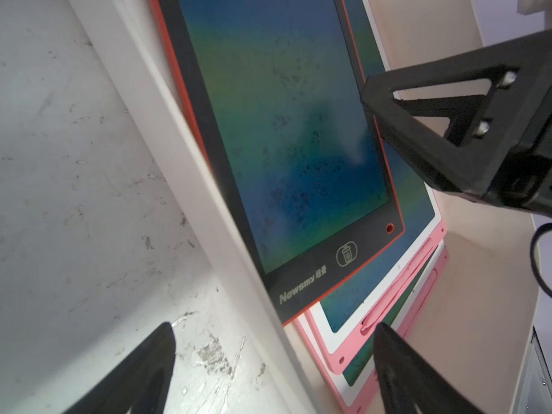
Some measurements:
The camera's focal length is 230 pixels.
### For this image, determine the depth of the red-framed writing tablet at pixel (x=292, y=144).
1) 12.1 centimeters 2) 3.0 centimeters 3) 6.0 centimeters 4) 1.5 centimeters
1

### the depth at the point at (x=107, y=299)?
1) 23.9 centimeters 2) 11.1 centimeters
2

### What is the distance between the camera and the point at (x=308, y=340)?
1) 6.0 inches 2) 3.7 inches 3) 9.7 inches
1

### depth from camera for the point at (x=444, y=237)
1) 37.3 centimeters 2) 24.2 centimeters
2

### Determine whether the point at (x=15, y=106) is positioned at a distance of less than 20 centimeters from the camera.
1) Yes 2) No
1

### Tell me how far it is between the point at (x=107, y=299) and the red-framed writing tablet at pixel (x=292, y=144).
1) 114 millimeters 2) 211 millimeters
1

